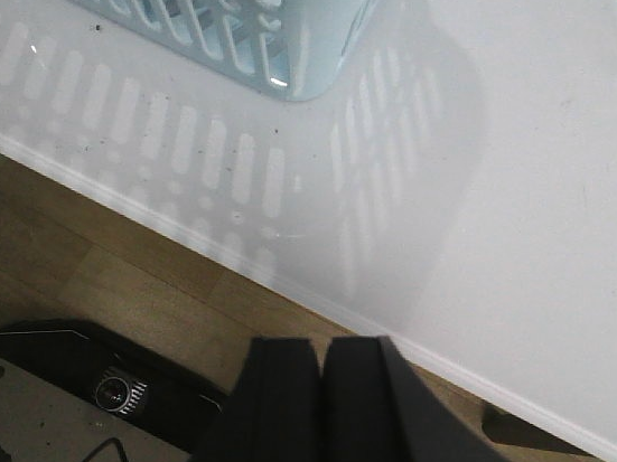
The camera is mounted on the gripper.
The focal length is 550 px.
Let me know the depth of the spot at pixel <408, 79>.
342 mm
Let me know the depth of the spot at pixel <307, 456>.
77 mm
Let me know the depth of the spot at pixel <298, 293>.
307 mm
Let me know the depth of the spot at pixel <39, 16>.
339 mm
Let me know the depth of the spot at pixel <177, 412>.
978 mm
